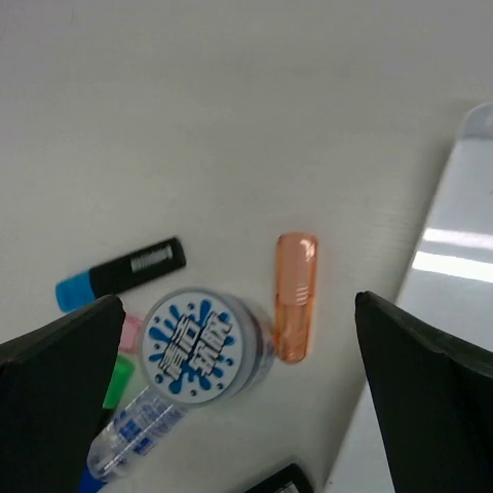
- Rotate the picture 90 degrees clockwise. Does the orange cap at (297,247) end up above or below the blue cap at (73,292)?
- Below.
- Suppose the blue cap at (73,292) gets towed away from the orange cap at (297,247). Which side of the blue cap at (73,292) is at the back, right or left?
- Right.
